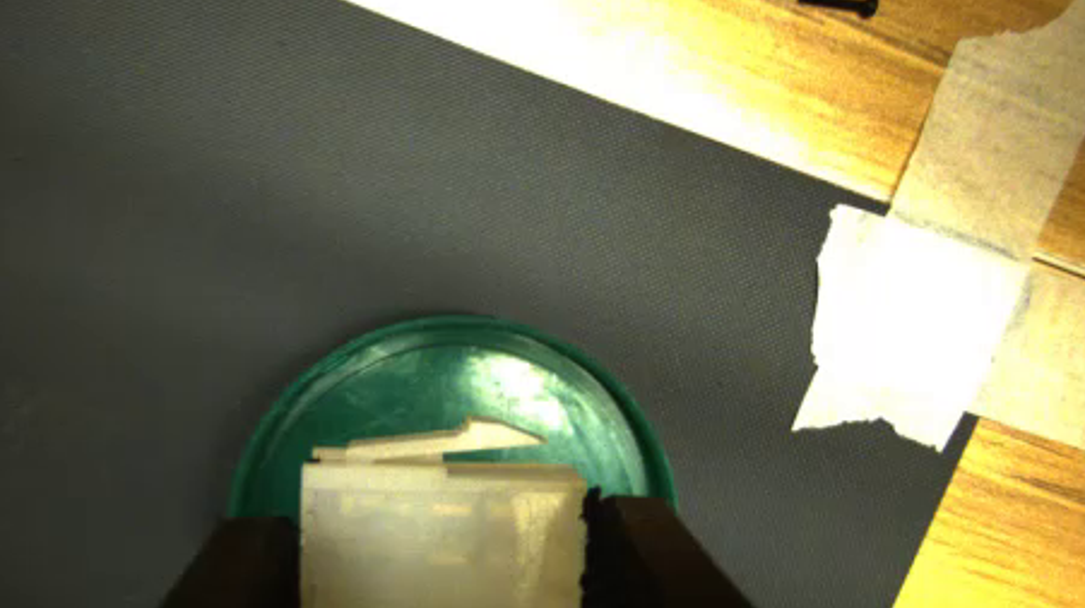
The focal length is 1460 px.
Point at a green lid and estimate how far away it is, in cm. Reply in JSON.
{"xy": [429, 371], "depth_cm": 23.5}
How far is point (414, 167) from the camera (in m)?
0.241
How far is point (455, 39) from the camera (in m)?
0.238
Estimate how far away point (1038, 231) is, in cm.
24.8
